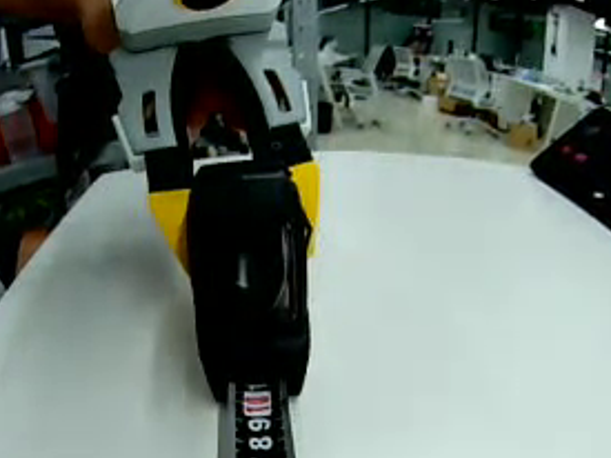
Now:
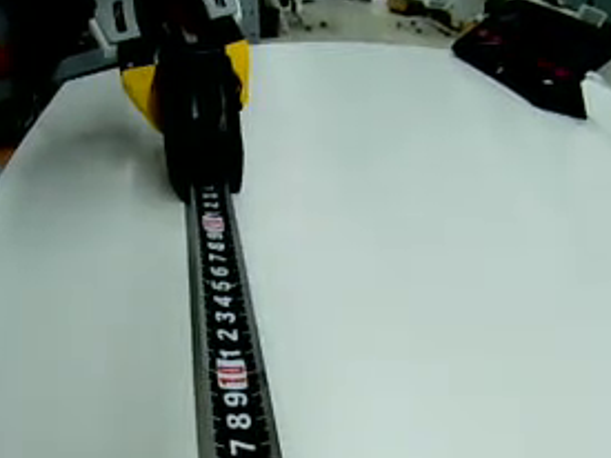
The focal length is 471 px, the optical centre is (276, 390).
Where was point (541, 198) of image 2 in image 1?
out of view
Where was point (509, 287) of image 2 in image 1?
out of view
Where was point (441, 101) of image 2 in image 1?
[536, 246]
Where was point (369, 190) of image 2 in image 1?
[471, 405]
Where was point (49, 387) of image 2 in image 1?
out of view
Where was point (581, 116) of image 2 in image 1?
out of view
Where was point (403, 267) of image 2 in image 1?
out of view
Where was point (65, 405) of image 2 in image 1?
out of view
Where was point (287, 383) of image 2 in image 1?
out of view
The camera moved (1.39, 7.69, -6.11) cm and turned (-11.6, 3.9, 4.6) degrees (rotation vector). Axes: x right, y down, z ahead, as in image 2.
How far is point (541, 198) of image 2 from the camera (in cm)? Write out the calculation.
Same point in image 1: out of view, so can't triangulate
Depth ≈ 25.3 cm
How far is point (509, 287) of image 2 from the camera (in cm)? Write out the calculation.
Same point in image 1: out of view, so can't triangulate
Depth ≈ 20.5 cm
